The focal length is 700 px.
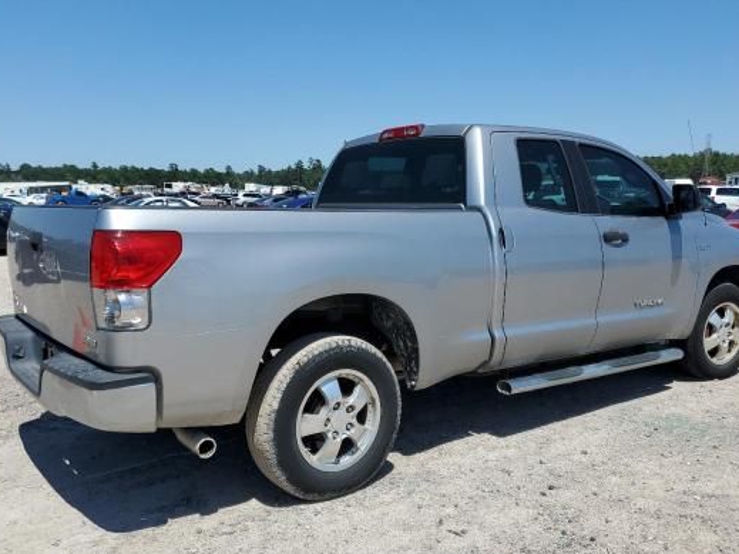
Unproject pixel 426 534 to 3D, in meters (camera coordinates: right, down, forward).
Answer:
(0.26, 1.17, 3.16)

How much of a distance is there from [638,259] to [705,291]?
1.01 meters

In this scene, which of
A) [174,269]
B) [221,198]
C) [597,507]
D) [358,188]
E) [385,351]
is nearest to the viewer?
[174,269]

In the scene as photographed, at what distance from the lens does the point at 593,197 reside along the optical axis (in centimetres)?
468

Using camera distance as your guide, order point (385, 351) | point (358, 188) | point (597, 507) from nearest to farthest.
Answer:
point (597, 507) < point (385, 351) < point (358, 188)

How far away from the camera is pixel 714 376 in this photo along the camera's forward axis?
5678mm

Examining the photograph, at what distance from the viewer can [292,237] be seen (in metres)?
3.21

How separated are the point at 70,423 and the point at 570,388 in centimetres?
368

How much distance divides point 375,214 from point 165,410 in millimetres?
1383

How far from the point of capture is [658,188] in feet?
16.9

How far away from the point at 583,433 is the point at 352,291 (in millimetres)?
2033

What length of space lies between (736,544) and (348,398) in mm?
1880

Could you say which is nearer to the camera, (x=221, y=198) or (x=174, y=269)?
(x=174, y=269)

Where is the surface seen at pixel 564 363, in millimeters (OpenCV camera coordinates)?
(1522, 678, 5454)

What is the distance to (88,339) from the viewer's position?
118 inches

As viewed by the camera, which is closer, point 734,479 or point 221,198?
point 734,479

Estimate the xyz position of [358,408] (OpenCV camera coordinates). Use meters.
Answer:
(-0.06, 0.67, 3.54)

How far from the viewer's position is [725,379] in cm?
577

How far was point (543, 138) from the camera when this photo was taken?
4.56 meters

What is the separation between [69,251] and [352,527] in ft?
5.85

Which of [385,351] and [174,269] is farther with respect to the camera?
[385,351]

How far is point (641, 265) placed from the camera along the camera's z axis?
483 centimetres

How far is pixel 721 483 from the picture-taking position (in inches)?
146
